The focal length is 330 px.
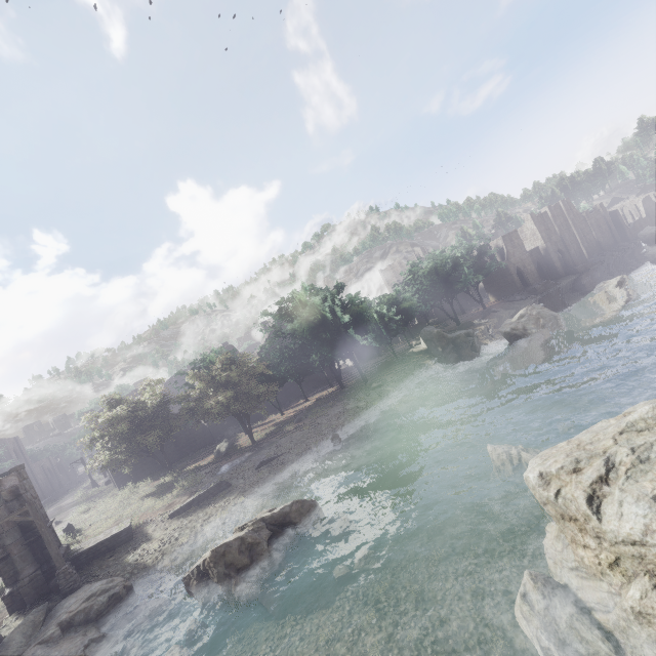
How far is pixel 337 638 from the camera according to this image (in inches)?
375

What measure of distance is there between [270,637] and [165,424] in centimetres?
2235

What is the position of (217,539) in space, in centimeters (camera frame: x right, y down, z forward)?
(-575, 1104, 1711)

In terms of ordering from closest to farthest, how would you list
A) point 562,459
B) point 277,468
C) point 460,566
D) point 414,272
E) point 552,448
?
point 562,459, point 552,448, point 460,566, point 277,468, point 414,272

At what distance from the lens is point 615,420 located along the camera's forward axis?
874cm

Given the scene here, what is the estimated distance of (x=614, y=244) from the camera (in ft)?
214

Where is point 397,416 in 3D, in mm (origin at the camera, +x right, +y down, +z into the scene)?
(5092, 6526, 24141)

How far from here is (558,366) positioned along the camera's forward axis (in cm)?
2384

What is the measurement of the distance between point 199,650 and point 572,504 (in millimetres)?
13157

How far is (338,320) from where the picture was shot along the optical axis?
3272cm

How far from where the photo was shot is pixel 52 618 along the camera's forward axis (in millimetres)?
13555

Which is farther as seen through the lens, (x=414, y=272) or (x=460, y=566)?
(x=414, y=272)

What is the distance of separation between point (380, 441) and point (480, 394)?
8.51m

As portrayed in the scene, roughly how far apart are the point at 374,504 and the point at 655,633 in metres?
11.0

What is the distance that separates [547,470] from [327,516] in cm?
1064

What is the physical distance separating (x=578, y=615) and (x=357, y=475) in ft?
43.3

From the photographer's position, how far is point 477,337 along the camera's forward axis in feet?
136

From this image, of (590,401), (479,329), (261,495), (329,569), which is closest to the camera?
(329,569)

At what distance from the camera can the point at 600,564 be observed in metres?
7.01

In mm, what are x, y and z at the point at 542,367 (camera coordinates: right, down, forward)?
(16326, 3000, 24938)

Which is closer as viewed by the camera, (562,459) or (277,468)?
(562,459)

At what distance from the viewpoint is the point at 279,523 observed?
14.3 m

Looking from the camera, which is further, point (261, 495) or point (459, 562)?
point (261, 495)
